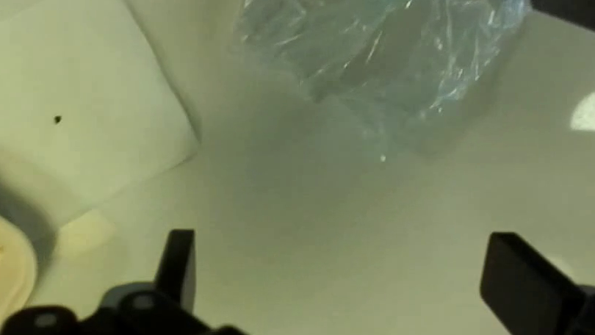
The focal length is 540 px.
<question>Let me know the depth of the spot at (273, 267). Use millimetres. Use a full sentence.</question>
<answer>From the viewpoint of this photo, the spot at (273, 267) is 375 millimetres away.</answer>
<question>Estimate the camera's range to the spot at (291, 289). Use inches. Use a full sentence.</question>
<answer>The camera is separated from the spot at (291, 289) by 15.0 inches.</answer>
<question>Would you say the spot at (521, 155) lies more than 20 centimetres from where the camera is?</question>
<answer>Yep</answer>
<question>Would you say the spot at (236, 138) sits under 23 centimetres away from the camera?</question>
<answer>Nope</answer>
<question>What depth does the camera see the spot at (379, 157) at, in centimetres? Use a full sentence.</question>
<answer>The z-distance from the camera to the spot at (379, 157) is 38.8 centimetres.</answer>
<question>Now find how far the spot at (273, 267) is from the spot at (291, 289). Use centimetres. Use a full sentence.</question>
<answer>In the real scene, the spot at (291, 289) and the spot at (273, 267) are separated by 2.1 centimetres, point to point.</answer>
